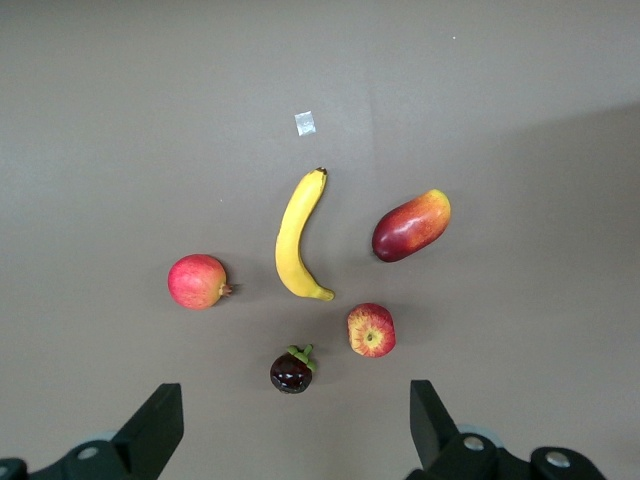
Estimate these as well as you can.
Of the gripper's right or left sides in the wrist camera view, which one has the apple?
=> right
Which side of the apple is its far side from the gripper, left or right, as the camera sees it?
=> right
